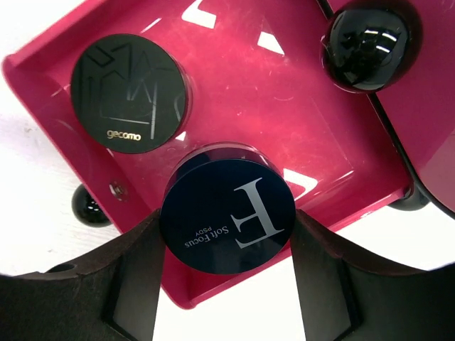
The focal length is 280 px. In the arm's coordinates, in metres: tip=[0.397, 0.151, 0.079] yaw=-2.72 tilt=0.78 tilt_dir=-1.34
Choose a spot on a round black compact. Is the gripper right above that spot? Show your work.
Round black compact: at (129, 92)
Going straight down, the gripper lands at: (227, 216)
Gap right in the picture ≈ -0.049 m
Gap up in the picture ≈ 0.066 m
Picture right, in the arm's axes = (cos(yaw), sin(yaw)) = (cos(-2.72), sin(-2.72)) = (-0.912, -0.409)
Picture up, in the arm's axes = (-sin(yaw), cos(yaw)) = (0.409, -0.912)
Move = gap right × picture right + gap up × picture up = -0.049 × (-0.912, -0.409) + 0.066 × (0.409, -0.912) = (0.072, -0.040) m
New position = tip + move = (0.397, 0.151) + (0.072, -0.040) = (0.469, 0.111) m
Length of the move = √(0.072² + (-0.040)²) = 0.082 m
Lined up (within 0.02 m)? 0.082 ≥ 0.02, so no
